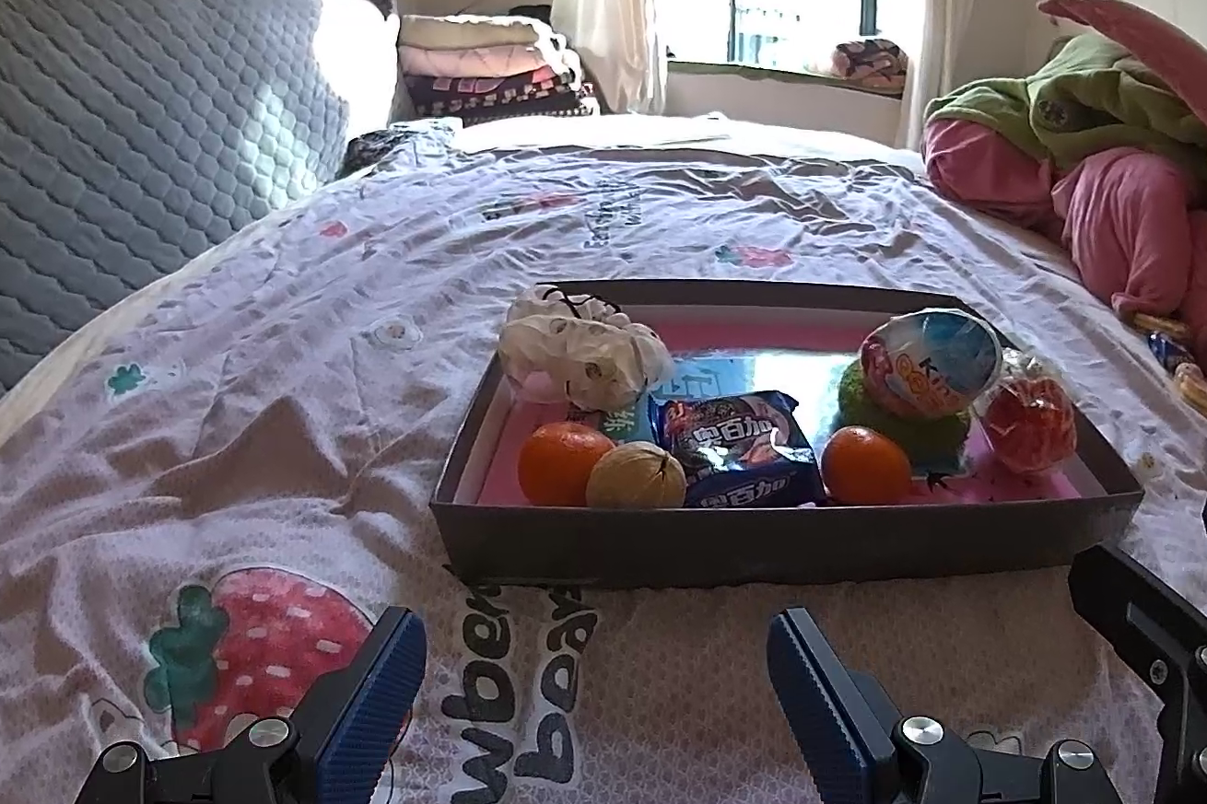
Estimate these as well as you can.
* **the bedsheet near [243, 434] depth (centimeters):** 26.4
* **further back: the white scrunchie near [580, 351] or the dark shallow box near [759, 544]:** white scrunchie
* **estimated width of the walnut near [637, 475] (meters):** 0.022
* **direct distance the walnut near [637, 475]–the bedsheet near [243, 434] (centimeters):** 22.1
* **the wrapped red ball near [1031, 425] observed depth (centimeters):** 19.6
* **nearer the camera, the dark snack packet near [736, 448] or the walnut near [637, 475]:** walnut
